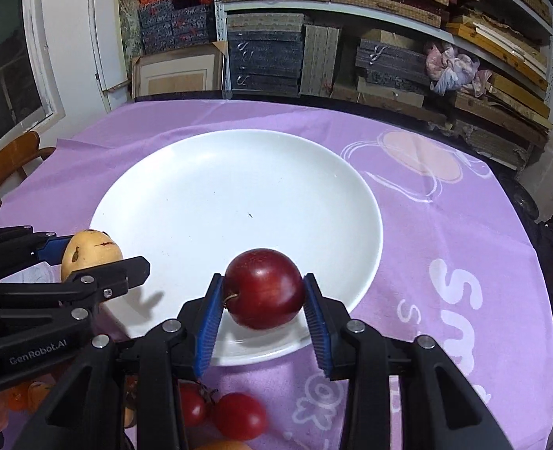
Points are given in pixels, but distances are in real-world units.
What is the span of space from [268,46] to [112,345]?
1299 millimetres

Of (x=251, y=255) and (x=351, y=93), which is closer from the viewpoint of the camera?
(x=251, y=255)

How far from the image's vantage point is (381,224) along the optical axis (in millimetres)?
177

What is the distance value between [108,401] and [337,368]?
2.75 inches

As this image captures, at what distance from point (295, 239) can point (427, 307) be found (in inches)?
5.11

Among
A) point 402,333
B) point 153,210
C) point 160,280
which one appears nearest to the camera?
point 402,333

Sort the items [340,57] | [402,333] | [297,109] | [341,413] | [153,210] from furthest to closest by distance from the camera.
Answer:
[340,57], [297,109], [153,210], [402,333], [341,413]

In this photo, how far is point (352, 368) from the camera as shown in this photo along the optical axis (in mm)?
65

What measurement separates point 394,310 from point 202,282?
0.146 meters

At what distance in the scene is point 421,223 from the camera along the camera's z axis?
0.738ft

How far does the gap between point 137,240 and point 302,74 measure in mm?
1181

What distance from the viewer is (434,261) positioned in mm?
193

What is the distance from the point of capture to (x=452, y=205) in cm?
25.0

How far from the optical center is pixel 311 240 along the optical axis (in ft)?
0.674

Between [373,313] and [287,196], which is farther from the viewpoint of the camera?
[287,196]

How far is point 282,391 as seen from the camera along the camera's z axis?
12.8 cm

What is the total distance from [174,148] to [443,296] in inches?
12.54

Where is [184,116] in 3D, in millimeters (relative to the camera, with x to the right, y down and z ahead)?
(-177, -210, 408)

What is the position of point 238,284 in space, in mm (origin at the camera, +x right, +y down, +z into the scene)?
(-17, 27, 107)

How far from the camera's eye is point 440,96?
837 millimetres

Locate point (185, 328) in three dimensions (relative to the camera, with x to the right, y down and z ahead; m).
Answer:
(-0.032, 0.037, 0.077)

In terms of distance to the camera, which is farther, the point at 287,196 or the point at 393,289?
the point at 287,196

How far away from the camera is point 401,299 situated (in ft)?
0.545
